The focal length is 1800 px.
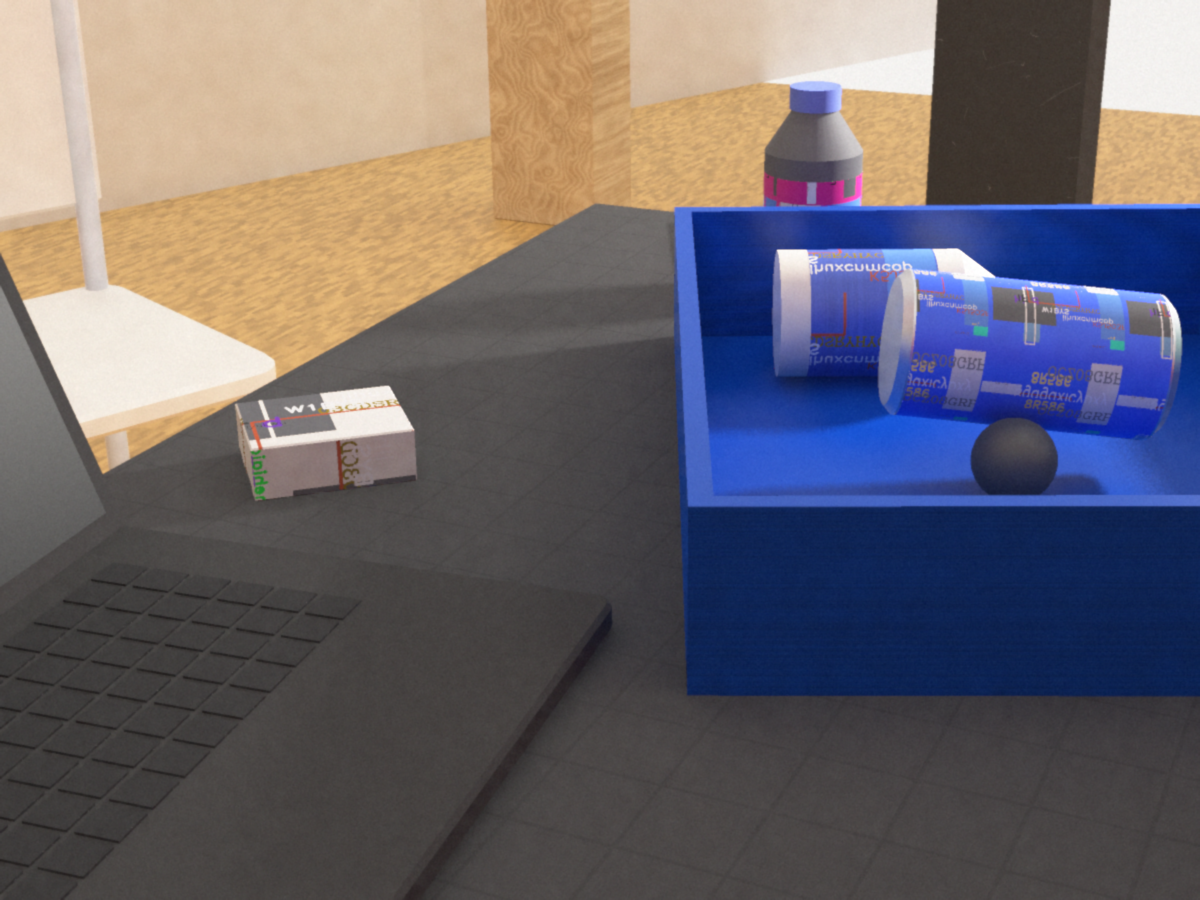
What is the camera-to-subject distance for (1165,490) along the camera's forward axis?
80.7 centimetres

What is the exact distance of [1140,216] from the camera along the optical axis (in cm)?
97.8

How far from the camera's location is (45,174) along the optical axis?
7.082 ft

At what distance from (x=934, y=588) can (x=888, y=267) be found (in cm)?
31.7

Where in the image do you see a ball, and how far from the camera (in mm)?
[1014,458], 775 mm

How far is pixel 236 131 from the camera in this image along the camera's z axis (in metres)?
4.55

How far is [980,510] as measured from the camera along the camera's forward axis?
621 mm

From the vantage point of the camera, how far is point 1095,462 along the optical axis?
837 millimetres

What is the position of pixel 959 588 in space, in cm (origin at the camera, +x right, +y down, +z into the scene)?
(12.6, 4.9, 63.2)

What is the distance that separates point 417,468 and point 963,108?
1723 mm

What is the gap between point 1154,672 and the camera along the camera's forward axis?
64.3cm

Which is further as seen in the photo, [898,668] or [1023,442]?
[1023,442]

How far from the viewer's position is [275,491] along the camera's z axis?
0.82 meters

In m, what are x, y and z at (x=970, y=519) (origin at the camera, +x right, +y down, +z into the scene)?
(0.128, 0.024, 0.622)

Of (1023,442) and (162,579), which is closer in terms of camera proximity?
(162,579)

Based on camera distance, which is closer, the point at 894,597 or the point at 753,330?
the point at 894,597

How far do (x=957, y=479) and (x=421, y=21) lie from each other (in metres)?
4.22

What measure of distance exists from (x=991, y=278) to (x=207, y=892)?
0.45 m

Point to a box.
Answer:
(325, 443)
